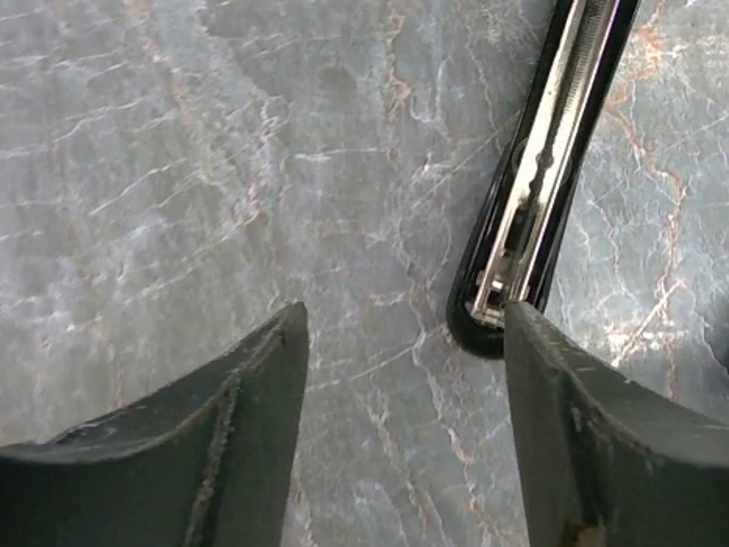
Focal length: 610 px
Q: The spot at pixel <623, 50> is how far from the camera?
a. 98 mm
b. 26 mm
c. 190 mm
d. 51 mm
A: c.
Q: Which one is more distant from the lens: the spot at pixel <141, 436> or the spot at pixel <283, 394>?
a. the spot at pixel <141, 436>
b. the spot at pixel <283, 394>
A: b.
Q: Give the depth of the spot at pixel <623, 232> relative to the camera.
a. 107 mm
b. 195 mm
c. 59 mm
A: b.
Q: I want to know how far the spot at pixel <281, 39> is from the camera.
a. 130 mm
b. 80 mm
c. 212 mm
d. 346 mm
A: c.
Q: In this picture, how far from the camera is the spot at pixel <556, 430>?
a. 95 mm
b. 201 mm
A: a.
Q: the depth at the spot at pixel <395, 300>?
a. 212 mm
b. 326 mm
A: a.
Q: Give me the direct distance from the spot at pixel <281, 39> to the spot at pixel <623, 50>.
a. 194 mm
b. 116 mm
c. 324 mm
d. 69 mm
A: b.
